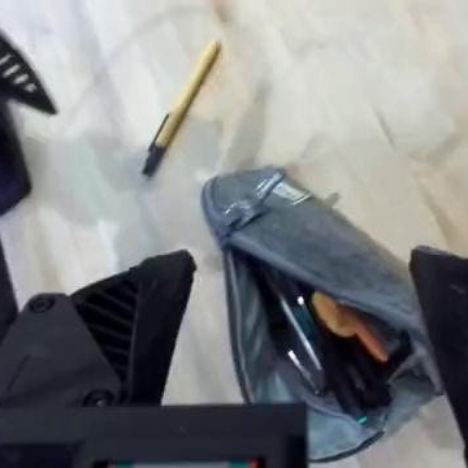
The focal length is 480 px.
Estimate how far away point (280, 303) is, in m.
0.362
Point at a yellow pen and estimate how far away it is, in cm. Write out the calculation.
Location: (181, 107)
Edge pixels: (143, 174), (217, 40)
Span in the image = √((217 - 143)² + (174 - 40)²) = 153 px
Physical span ≈ 14.8 cm
Depth = focal length · physical span / span in the image = 480 · 14.8 / 153 = 46.4 cm
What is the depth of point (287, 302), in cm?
35.8
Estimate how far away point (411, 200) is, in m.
0.365
